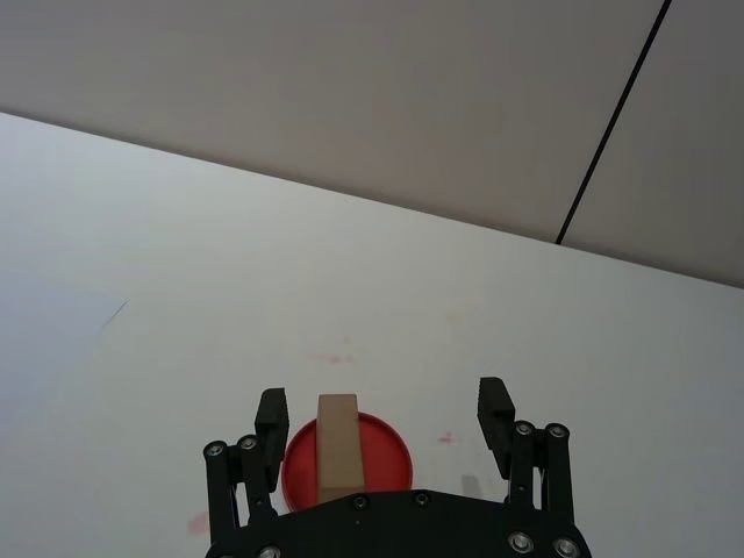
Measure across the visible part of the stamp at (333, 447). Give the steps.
Physical size ≈ 2.0 cm
Opposite edges: (316, 448), (360, 447)
Size in pixels = √((360 - 316)² + (448 - 447)²) = 44 px
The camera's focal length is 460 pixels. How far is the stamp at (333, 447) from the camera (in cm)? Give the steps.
Distance = focal length × physical size / size in pixels = 460 × 2.0 / 44 = 20.9 cm
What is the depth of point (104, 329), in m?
0.29
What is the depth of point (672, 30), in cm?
31.0
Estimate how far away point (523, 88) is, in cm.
35.1
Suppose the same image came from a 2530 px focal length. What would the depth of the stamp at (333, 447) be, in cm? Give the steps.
Distance = focal length × physical size / size in pixels = 2530 × 2.0 / 44 = 115.0 cm
